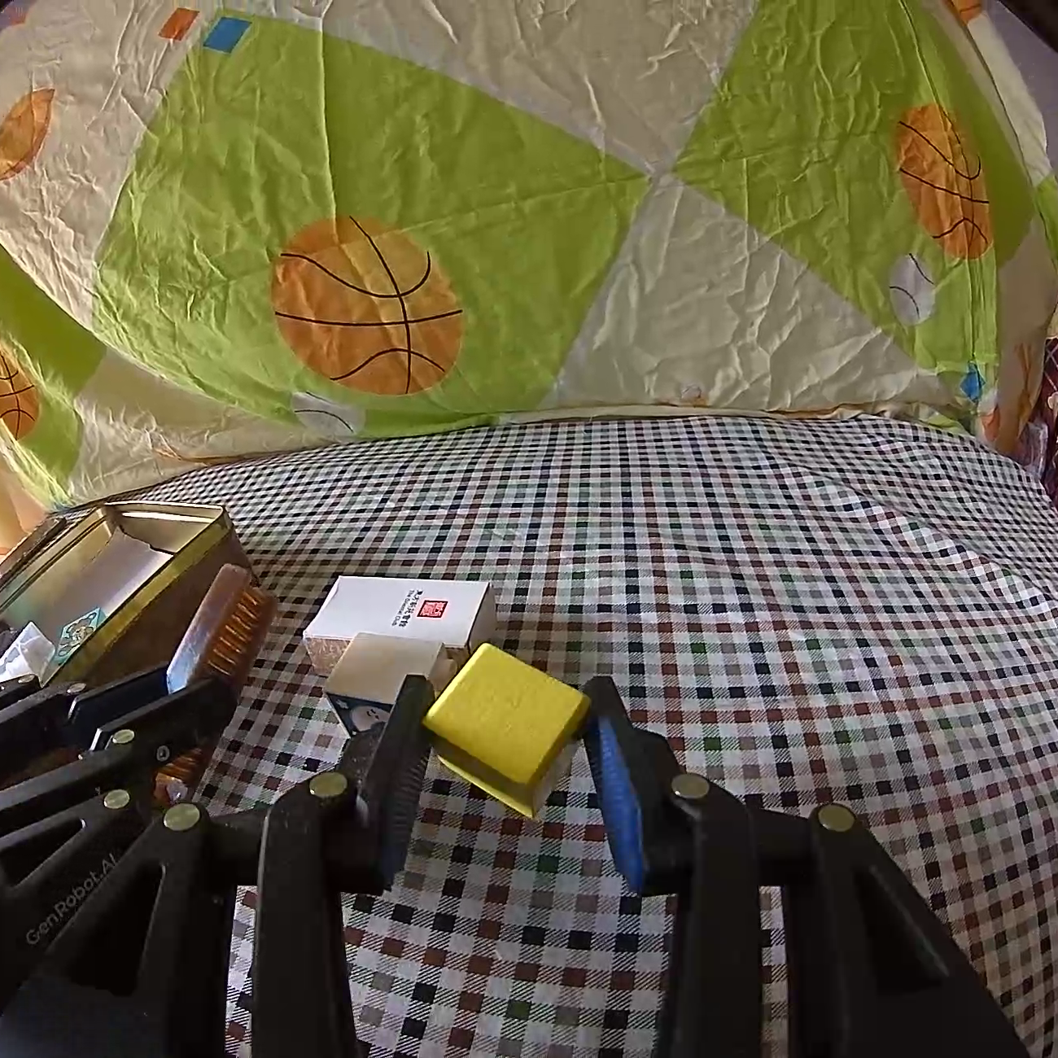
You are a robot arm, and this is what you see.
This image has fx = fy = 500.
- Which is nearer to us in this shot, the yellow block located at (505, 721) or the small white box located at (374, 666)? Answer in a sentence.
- Of the yellow block located at (505, 721) and the small white box located at (374, 666), the shallower in depth is the yellow block.
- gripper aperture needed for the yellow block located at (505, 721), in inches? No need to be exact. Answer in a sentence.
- A gripper closing on the yellow block located at (505, 721) needs an opening of about 1 in.
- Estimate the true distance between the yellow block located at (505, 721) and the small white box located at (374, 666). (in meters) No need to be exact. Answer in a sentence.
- A straight line from the yellow block located at (505, 721) to the small white box located at (374, 666) would be 0.09 m long.
